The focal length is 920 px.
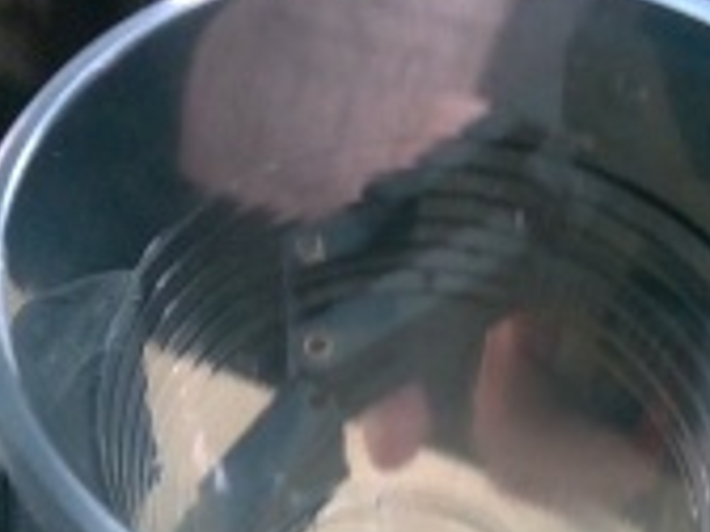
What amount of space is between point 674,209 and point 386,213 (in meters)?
0.04

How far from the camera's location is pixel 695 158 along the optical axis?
12.1 cm

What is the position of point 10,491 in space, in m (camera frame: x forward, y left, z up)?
(0.074, 0.028, -0.018)

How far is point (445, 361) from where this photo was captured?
0.516 ft

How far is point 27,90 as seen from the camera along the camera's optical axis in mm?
1456

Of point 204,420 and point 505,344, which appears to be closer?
point 204,420

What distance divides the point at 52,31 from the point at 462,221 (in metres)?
1.40

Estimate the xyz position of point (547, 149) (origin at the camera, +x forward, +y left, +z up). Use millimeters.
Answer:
(136, -28, 17)

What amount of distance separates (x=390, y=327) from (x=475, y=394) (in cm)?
2.0

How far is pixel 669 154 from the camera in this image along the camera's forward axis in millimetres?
124

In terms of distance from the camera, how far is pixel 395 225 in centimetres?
14.6

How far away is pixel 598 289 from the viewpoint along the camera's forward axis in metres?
0.14

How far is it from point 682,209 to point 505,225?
0.095ft

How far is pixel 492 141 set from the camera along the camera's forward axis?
137mm

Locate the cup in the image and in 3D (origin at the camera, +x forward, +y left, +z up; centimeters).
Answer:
[488, 327], at (15.5, -2.2, -1.0)

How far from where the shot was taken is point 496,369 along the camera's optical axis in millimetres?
158
